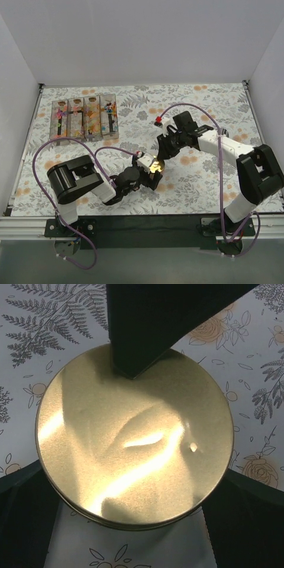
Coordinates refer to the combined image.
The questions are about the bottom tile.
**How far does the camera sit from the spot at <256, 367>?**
That's 205mm.

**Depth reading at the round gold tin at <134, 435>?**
I'd say 92mm.

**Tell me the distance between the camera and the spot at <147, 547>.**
Estimated at 138mm.

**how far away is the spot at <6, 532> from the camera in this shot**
It's about 76mm away.

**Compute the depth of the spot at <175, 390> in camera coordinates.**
Its depth is about 100mm.

